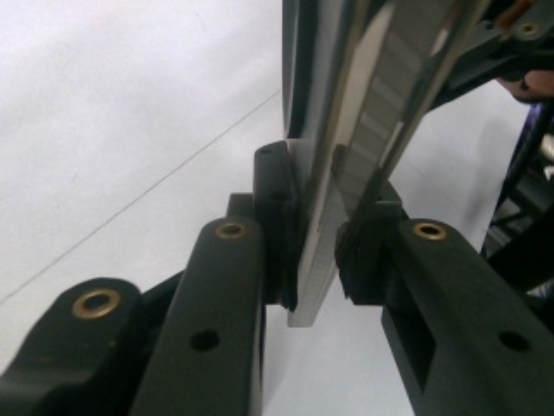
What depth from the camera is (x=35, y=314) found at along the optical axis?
0.538 feet

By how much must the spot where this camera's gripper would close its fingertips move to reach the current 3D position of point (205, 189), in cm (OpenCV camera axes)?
(-4.9, -0.6, 11.7)

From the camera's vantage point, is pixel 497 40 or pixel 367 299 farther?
pixel 497 40

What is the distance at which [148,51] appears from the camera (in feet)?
0.844

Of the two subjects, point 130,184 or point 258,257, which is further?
point 130,184

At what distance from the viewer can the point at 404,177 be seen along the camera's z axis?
0.299m

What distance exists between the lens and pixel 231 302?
0.204 ft

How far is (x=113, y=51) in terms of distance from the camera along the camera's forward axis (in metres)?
0.246

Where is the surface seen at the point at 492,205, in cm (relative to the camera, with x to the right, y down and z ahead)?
(19.1, -0.2, 32.8)

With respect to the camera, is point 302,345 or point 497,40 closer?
point 497,40

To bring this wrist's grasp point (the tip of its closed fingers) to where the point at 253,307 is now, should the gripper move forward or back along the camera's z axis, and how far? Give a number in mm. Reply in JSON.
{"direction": "back", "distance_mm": 47}

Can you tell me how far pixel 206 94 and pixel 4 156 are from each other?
0.408 feet

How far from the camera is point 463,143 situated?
35.5 cm

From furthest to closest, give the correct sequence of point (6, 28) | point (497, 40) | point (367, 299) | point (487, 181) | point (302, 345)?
1. point (487, 181)
2. point (6, 28)
3. point (302, 345)
4. point (497, 40)
5. point (367, 299)

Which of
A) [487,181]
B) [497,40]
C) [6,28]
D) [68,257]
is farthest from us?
[487,181]

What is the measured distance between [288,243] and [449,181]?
0.893 feet

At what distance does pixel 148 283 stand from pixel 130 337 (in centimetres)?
13.4

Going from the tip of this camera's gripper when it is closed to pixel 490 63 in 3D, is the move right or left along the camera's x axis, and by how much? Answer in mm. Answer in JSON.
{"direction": "right", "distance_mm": 66}

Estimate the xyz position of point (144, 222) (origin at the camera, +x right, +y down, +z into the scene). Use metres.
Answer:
(-0.070, 0.008, 0.201)

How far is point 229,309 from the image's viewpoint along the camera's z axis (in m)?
0.061

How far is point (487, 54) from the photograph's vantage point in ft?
0.410

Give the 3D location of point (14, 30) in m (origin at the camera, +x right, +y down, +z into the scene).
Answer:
(-0.157, -0.106, 0.226)

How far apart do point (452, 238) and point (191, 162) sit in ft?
0.589

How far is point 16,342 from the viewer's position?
0.157 metres

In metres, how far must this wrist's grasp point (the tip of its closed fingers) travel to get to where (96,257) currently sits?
0.125

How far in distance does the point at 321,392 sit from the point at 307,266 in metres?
0.132
